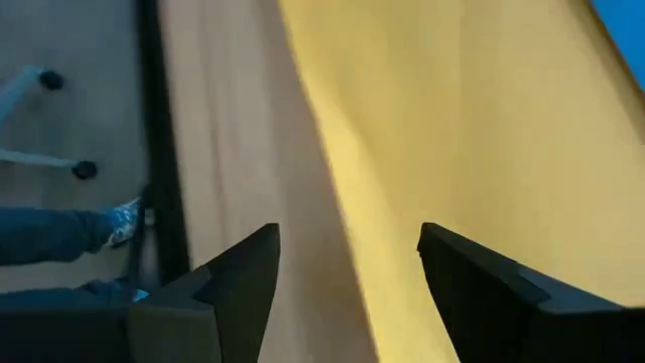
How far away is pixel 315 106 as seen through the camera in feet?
0.541

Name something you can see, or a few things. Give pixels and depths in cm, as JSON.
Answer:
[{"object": "yellow sheet", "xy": [474, 151], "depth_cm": 14.4}, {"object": "bare table", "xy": [232, 151], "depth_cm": 17.1}]

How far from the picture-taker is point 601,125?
0.435ft

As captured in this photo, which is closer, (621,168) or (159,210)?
(621,168)

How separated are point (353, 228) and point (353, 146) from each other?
0.039 m

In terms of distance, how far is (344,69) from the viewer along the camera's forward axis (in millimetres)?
165

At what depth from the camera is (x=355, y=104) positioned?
16.2 cm

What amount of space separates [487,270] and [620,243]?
97mm

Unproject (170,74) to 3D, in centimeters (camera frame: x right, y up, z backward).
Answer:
(-8.7, 6.3, -18.7)

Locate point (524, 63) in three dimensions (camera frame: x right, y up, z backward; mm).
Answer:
(90, 53, -144)

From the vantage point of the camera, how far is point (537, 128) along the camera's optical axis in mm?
138

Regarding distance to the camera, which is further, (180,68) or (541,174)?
(180,68)

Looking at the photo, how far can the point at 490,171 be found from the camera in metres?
0.141

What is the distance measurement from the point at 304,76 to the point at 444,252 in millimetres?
117

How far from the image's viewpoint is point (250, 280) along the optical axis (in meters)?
0.073

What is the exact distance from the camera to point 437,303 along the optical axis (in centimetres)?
9.3

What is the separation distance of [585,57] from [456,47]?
0.052 metres
